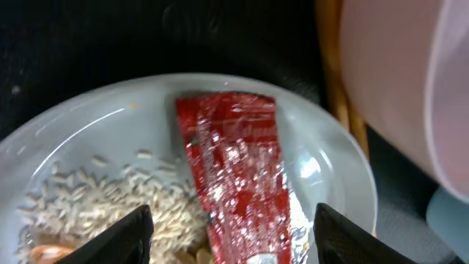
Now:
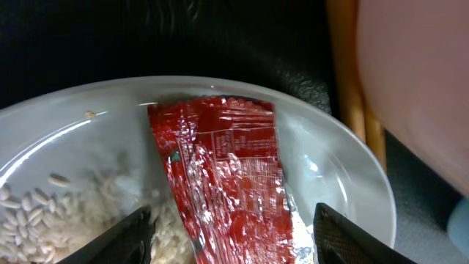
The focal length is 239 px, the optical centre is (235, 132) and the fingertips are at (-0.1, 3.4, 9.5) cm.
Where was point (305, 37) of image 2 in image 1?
[299, 47]
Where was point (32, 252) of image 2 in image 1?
[72, 225]
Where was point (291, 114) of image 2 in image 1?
[289, 108]
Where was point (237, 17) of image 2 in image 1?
[246, 31]
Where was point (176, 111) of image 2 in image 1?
[197, 103]
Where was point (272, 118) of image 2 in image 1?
[273, 110]
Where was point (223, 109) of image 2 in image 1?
[234, 102]
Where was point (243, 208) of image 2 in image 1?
[248, 188]
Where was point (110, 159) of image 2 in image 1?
[143, 141]
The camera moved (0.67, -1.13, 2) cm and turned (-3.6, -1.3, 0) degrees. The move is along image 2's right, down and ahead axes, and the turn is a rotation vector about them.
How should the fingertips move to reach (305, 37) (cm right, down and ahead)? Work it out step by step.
Same point in image 1: (299, 47)
Lens distortion: small
Without the rotation = (299, 47) rotated by (3.6, 1.3, 0) degrees = (307, 29)
Disparity in y = 29 - 37 = -8 px, too small to triangulate
Estimated depth ≈ 8.3 cm
Right of the camera = (x - centre x) × depth / focal length = (305 - 235) × 8.3 / 239 = 2.4 cm
Down from the camera = (y - centre y) × depth / focal length = (37 - 132) × 8.3 / 239 = -3.3 cm
Offset = (right, down, depth) - fingertips = (2.4, -3.3, 8.3) - (-0.1, 3.4, 9.5) = (2.5, -6.7, -1.2) cm
Is that point where the fingertips would close? no
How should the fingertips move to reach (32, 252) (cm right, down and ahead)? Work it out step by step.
Same point in image 1: (72, 225)
Lens distortion: small
Without the rotation = (72, 225) rotated by (3.6, 1.3, 0) degrees = (83, 207)
Disparity in x = 83 - 32 = 51 px
Pixels from centre = 83 - 235 = -152 px
Depth = (focal length × move right - pixels from centre × move ahead) / disparity = (239 × 0.67 - (-152) × 2) / 51 = (160.13 - (-304)) / 51 = 464.13 / 51 = 9.1 cm
Right of the camera = (x - centre x) × depth / focal length = (32 - 235) × 9.1 / 239 = -7.7 cm
Down from the camera = (y - centre y) × depth / focal length = (252 - 132) × 9.1 / 239 = 4.6 cm
Offset = (right, down, depth) - fingertips = (-7.7, 4.6, 9.1) - (-0.1, 3.4, 9.5) = (-7.6, 1.2, -0.4) cm
Is that point where the fingertips would close? no
